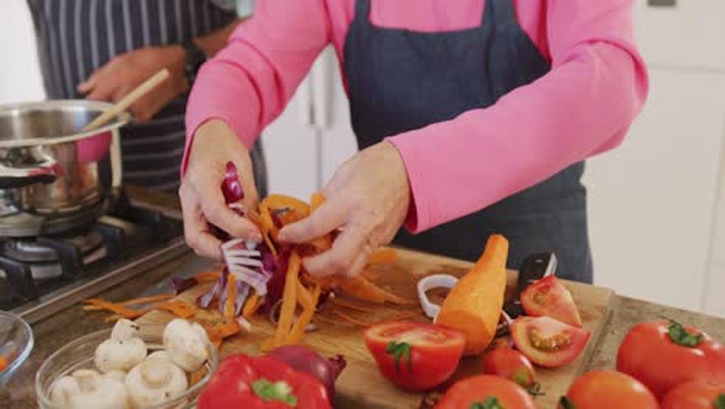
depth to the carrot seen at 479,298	101.2 centimetres
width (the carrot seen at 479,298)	4.5 centimetres
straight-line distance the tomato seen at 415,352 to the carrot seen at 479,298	10.9 centimetres
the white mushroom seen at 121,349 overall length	4.4 centimetres
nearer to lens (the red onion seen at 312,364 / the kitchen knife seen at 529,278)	the red onion
